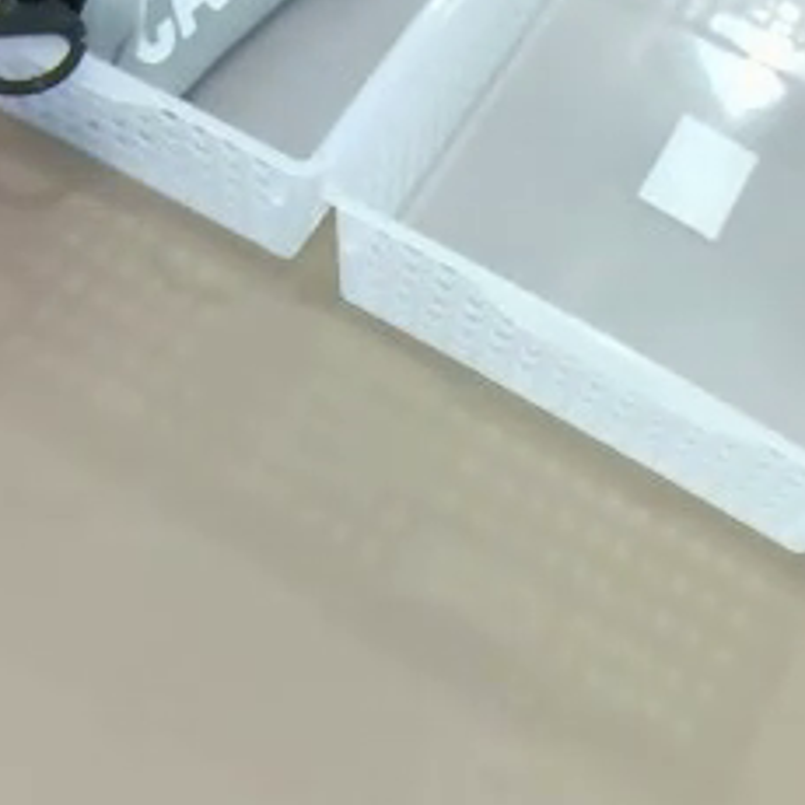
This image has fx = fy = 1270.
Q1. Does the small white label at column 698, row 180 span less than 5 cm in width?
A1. yes

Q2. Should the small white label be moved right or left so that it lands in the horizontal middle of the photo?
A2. left

